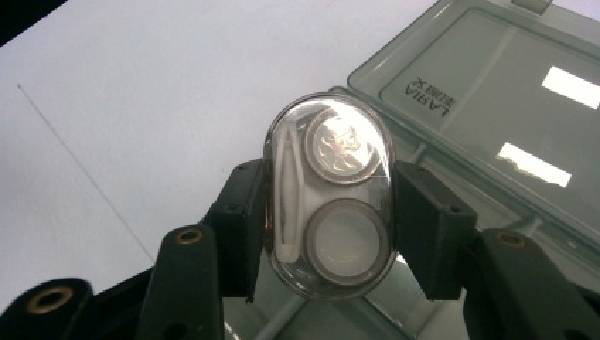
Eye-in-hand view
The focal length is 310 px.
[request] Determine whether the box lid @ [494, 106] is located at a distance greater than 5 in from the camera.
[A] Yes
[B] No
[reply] [A] Yes
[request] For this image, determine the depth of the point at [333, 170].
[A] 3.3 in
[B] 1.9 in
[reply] [A] 3.3 in
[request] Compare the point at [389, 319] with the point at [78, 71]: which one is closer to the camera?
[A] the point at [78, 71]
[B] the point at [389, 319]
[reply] [B] the point at [389, 319]
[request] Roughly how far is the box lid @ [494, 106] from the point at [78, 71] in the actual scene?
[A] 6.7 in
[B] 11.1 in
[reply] [B] 11.1 in
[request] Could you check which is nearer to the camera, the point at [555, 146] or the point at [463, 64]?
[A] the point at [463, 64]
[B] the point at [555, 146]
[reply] [B] the point at [555, 146]
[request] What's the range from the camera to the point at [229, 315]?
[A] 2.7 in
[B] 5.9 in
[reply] [B] 5.9 in
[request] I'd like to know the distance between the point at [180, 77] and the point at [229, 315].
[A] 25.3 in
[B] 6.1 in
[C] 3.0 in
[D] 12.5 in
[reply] [B] 6.1 in
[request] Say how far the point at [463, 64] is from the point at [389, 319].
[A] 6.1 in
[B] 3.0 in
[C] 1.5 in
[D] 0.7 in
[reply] [A] 6.1 in
